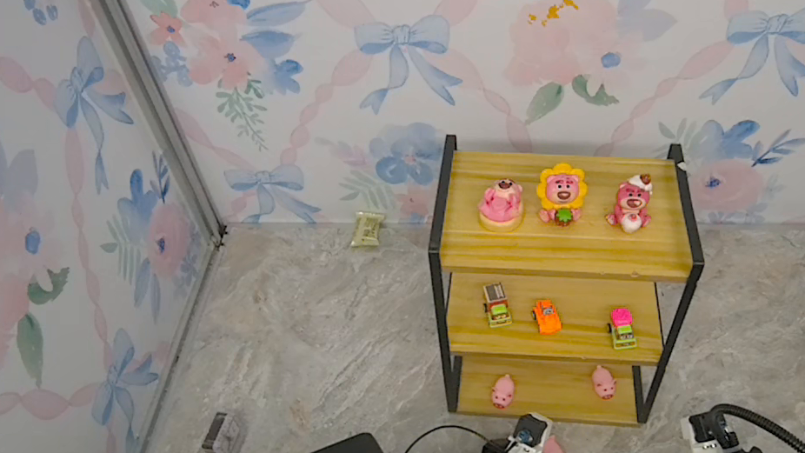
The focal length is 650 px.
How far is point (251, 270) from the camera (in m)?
1.167
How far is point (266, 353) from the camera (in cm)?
105.6
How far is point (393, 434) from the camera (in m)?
0.964
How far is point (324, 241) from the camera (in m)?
1.210
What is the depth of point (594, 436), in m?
0.963
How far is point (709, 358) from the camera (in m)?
1.049
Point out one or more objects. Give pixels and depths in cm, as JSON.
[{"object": "green truck pink load", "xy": [622, 326], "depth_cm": 83.7}, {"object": "pink bear on round base", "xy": [503, 208], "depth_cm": 72.8}, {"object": "pink bear figure lying", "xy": [631, 204], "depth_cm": 71.6}, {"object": "sunflower pink bear toy", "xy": [562, 189], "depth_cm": 72.2}, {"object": "green truck with box", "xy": [495, 296], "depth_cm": 85.5}, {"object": "pink pig on shelf", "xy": [604, 386], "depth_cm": 97.6}]
